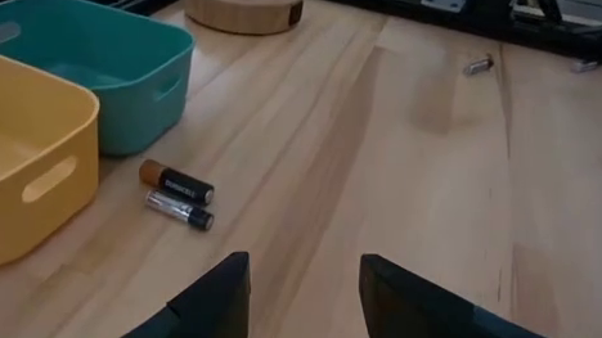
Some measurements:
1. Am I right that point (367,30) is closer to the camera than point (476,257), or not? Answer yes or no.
no
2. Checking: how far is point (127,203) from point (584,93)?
approximately 472 mm
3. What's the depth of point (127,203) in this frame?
approximately 249 mm
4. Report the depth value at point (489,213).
approximately 292 mm
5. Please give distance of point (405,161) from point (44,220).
approximately 247 mm
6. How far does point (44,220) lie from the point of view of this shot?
approximately 205 mm
